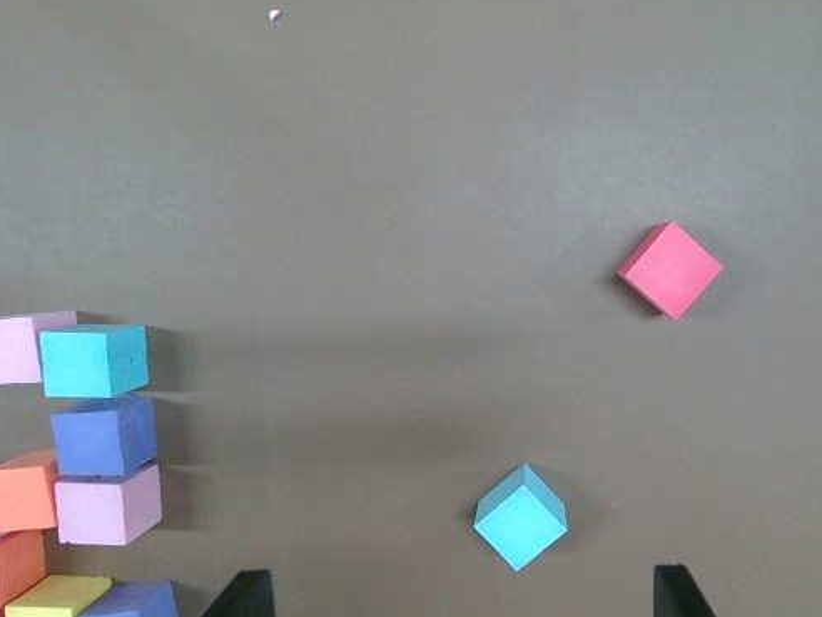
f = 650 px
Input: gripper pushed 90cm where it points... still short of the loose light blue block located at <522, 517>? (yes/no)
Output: no
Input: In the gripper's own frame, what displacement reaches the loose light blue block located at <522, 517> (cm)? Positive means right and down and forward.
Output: 2.7, 14.5, 39.7
